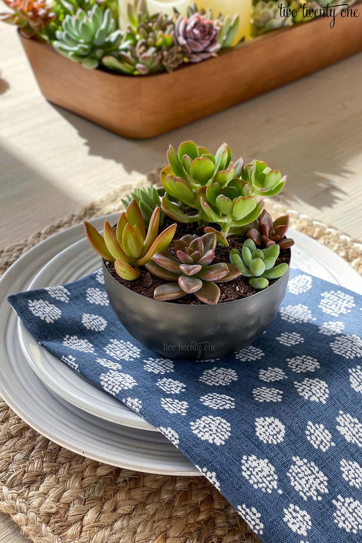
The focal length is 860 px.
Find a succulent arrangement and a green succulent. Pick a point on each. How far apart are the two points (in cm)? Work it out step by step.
Succulent arrangement: at (203, 227), depth: about 63.4 cm
Green succulent: at (215, 186), depth: about 59.3 cm
Offset in the image plane: about 2.7 cm
Depth offset = 63.4 - 59.3 = 4.1 cm
Total distance = sqrt(offset in the image plane^2 + depth offset^2) = sqrt(2.7^2 + 4.1^2) = 4.9 cm
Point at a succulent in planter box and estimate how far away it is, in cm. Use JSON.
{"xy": [87, 36], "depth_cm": 96.5}
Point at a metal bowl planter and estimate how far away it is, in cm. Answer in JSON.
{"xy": [195, 321], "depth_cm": 57.6}
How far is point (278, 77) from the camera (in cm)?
118.9
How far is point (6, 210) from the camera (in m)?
0.904
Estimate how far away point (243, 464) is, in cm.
54.1
